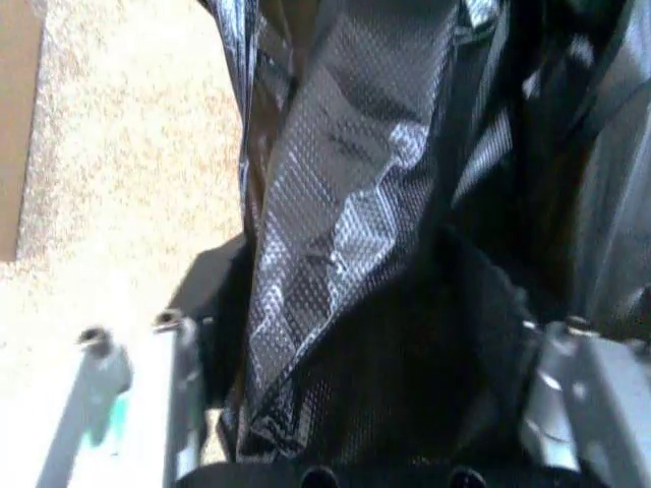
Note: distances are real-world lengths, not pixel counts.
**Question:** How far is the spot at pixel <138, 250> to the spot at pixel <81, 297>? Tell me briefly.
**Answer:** Roughly 57 mm in a straight line.

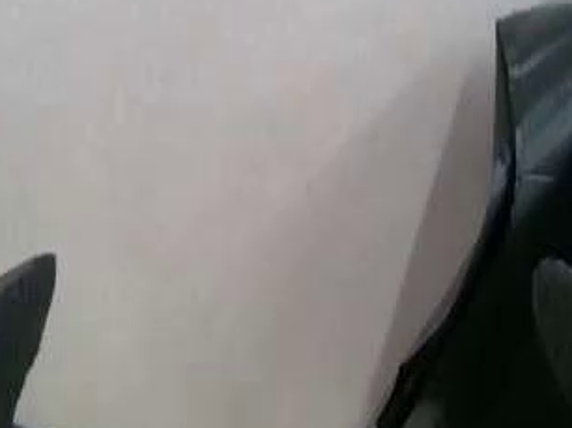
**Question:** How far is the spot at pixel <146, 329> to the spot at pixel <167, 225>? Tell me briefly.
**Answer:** Roughly 85 mm in a straight line.

